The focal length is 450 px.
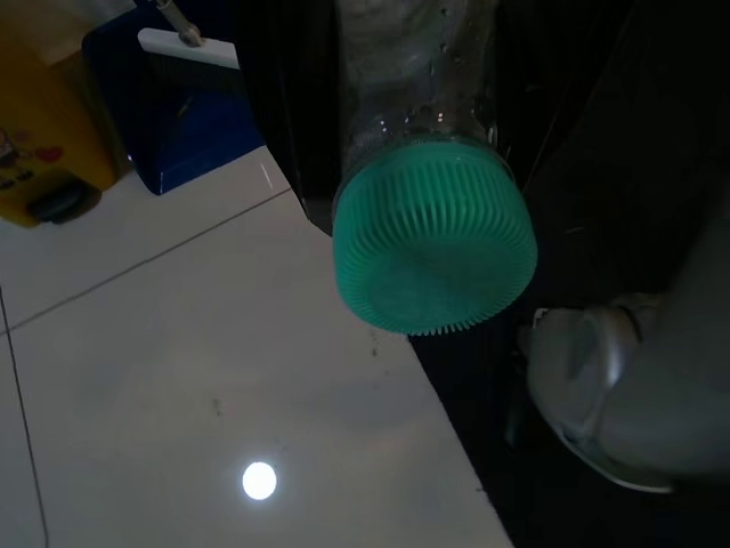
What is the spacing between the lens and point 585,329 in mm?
276

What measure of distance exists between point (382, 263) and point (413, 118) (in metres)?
0.023

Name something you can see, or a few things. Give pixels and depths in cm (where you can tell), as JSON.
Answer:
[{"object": "ribbed green cap", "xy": [432, 246], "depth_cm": 6.3}, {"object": "clear plastic bottle", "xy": [415, 69]}]

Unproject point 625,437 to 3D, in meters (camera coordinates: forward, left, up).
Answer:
(0.239, -0.139, -0.083)

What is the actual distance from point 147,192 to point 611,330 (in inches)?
28.38

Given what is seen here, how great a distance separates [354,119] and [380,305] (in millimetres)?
30

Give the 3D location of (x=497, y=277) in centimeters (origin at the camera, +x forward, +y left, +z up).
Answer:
(7.0, -2.1, 0.1)

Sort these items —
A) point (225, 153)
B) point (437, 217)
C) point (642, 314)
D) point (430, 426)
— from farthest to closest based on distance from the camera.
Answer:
point (225, 153), point (430, 426), point (642, 314), point (437, 217)

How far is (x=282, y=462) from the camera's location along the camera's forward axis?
588 mm

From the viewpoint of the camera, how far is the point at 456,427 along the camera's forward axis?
573 mm

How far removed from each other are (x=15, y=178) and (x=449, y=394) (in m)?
0.679

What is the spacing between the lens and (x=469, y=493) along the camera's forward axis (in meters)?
0.553

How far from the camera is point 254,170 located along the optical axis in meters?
0.726

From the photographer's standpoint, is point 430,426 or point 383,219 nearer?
point 383,219

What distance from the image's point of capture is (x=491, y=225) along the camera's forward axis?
0.062 meters

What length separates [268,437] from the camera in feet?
1.963

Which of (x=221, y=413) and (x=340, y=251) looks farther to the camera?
(x=221, y=413)

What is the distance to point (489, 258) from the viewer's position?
66mm
